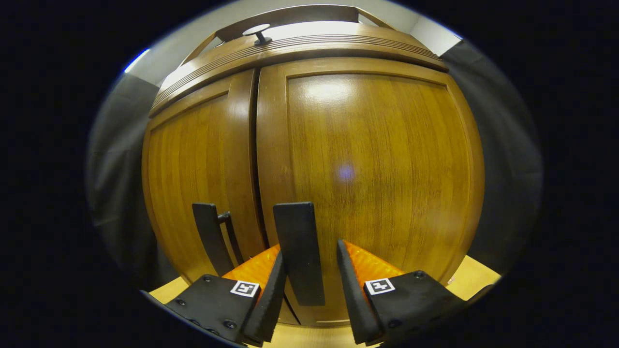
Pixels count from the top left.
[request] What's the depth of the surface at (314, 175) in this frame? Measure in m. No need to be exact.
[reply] about 0.14 metres
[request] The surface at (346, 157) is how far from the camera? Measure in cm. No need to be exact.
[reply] about 14 centimetres
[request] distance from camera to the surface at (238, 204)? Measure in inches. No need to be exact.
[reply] about 6 inches
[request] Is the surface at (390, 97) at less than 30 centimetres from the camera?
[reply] yes
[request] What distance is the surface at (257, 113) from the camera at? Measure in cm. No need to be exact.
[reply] about 14 centimetres
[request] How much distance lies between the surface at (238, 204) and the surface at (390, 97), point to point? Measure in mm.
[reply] about 203 millimetres
